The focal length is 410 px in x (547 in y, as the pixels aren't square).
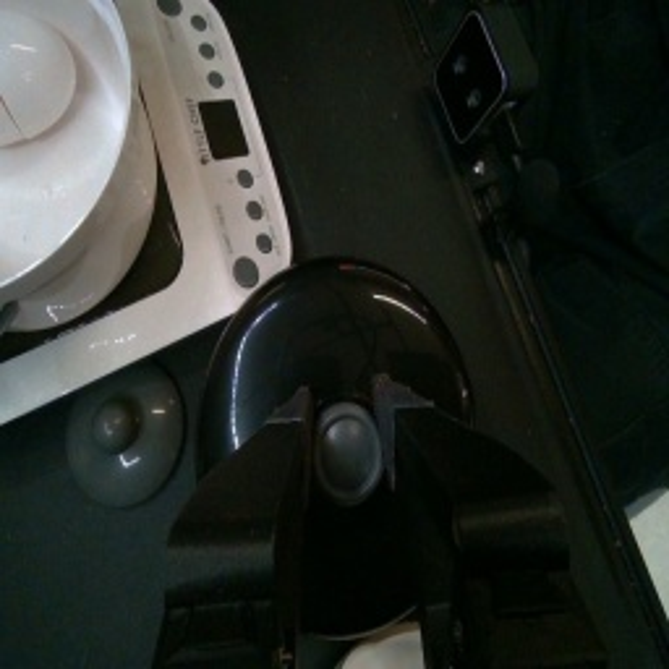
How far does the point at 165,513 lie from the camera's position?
201 millimetres

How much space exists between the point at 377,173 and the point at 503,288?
9.9 cm

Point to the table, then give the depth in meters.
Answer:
(393, 160), 0.267 meters

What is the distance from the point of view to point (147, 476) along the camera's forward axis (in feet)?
0.64

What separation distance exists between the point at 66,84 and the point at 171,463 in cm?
13.0

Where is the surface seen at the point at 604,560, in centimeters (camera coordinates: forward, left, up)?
(25.7, -17.1, -10.6)

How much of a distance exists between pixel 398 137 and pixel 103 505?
23.4 cm

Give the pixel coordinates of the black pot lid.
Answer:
(335,395)

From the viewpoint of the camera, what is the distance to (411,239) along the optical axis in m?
0.26

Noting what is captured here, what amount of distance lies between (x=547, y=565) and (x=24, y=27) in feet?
0.70

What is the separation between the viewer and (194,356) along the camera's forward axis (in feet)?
0.70

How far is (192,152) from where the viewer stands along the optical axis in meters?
0.21

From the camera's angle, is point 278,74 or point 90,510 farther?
point 278,74

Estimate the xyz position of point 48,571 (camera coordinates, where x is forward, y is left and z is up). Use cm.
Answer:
(18.7, 13.3, -8.1)

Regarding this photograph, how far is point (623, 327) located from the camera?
579 mm

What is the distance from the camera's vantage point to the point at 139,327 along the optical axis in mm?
187

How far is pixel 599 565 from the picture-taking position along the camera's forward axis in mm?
255

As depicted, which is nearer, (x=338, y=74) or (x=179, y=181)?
(x=179, y=181)
